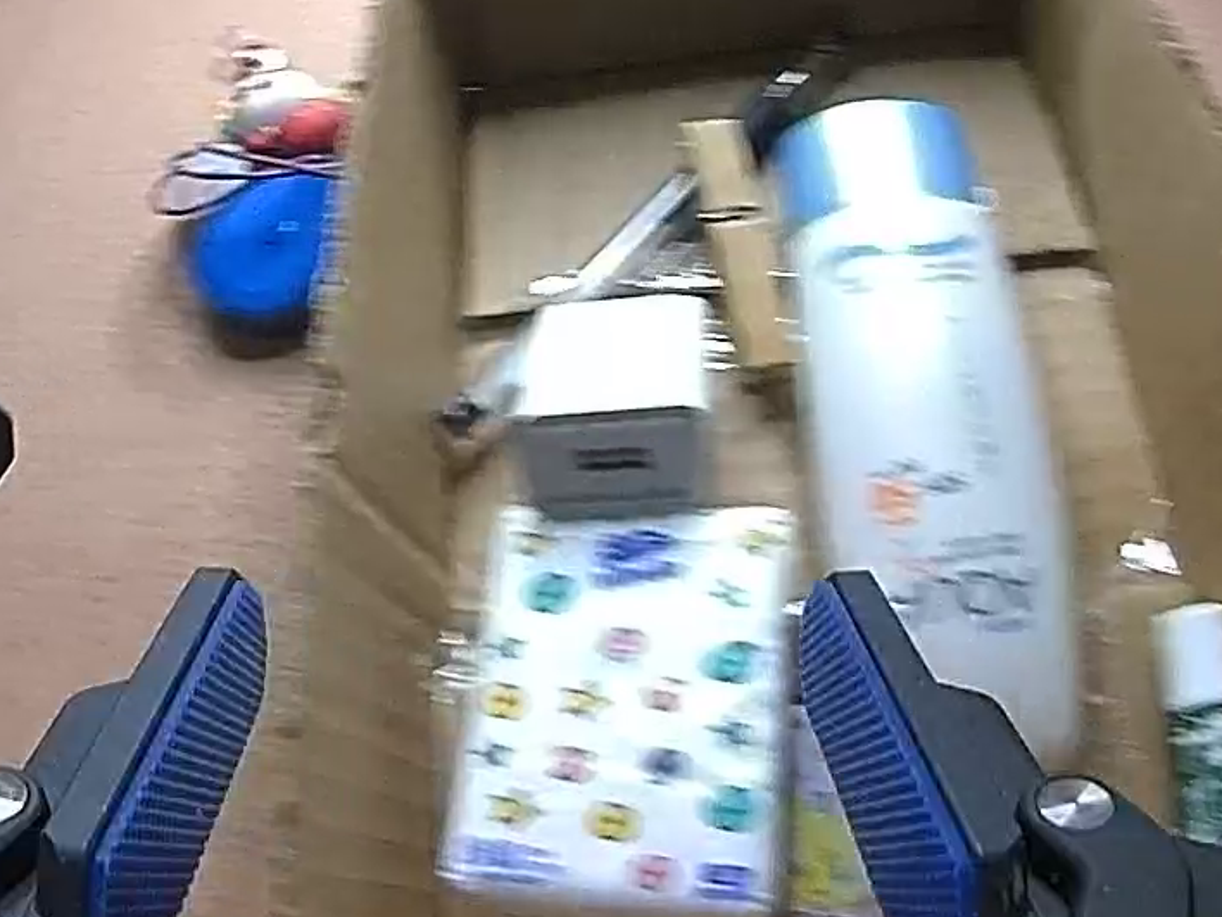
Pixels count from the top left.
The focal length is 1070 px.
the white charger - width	1.3 inches
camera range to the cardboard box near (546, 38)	11.2 inches
